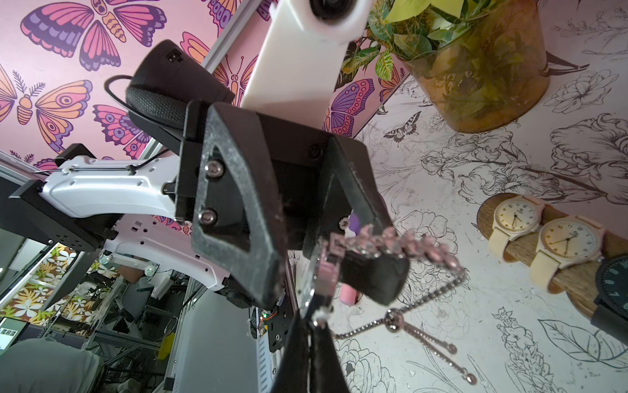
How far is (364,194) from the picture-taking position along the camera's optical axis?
0.094 m

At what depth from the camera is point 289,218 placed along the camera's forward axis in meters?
0.140

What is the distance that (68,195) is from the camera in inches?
10.87

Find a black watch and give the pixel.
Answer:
(626,288)

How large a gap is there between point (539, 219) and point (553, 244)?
22 millimetres

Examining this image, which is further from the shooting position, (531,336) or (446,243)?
(446,243)

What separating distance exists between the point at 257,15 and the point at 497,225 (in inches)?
24.19

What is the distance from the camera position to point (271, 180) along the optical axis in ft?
0.277

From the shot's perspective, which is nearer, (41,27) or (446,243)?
(446,243)

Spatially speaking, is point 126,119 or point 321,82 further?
point 126,119

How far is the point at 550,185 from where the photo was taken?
0.287 metres

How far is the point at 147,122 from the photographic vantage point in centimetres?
18.5

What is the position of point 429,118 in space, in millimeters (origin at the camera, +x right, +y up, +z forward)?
(236, 149, 484)

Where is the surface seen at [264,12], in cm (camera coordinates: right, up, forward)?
(-12.0, 41.0, 54.3)

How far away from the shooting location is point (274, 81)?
124mm

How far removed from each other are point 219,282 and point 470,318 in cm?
38.7

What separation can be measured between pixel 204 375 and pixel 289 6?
2.523 feet

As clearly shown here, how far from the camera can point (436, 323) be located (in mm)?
302
